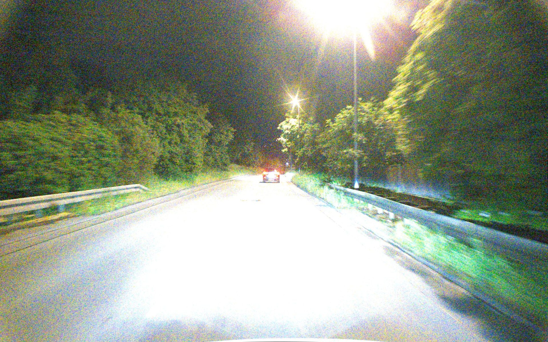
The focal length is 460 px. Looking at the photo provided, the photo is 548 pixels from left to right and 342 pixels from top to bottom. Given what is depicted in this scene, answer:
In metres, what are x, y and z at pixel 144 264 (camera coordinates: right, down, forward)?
(-2.09, 1.43, 7.21)

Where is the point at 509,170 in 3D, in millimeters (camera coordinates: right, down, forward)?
(2538, 23, 5066)

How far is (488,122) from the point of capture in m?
5.33

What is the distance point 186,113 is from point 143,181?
8956mm

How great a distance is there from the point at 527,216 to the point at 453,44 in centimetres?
270

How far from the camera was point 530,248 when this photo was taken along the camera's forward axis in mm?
5655

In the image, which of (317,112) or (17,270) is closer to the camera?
(17,270)

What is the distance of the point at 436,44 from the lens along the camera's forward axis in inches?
278

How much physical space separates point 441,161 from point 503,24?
285 cm

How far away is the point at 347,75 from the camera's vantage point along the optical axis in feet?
106

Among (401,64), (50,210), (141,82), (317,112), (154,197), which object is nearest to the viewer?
(401,64)

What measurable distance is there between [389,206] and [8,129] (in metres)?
9.54

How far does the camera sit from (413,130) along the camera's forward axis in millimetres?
8085

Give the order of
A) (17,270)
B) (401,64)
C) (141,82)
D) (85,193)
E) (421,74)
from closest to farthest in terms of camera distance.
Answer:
(17,270) → (421,74) → (401,64) → (85,193) → (141,82)

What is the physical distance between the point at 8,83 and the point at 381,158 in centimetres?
1520

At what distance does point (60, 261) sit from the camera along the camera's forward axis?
729 cm

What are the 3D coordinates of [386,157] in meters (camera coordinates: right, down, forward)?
(4.73, -0.44, 20.20)

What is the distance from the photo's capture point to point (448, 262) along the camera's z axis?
6.97 m

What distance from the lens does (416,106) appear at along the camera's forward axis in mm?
7476

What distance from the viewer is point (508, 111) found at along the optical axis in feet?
15.5

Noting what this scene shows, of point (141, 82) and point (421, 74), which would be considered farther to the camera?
point (141, 82)

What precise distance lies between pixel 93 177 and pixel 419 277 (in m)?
11.4

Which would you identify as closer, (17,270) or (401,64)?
(17,270)
